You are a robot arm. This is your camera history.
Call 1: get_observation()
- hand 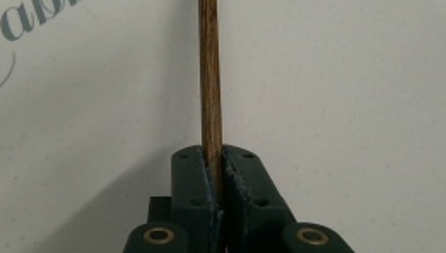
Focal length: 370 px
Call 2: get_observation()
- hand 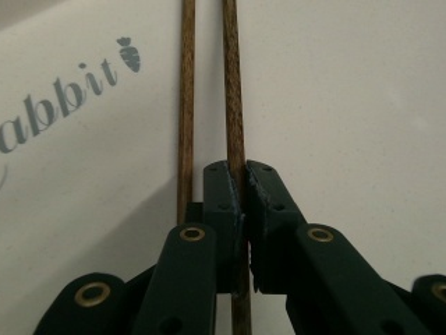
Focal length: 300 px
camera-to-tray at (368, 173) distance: 147 mm
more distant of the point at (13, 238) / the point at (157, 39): The point at (157, 39)
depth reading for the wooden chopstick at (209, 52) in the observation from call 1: 124 mm
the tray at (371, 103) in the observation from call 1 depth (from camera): 157 mm
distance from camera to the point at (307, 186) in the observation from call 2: 137 mm
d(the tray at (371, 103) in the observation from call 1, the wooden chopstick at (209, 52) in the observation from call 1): 74 mm
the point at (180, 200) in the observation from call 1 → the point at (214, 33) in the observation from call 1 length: 70 mm
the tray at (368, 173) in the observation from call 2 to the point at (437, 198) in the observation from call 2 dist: 37 mm
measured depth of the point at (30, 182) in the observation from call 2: 111 mm
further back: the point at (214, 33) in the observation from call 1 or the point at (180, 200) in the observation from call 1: The point at (214, 33) in the observation from call 1
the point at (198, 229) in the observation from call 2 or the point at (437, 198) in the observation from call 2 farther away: The point at (437, 198) in the observation from call 2
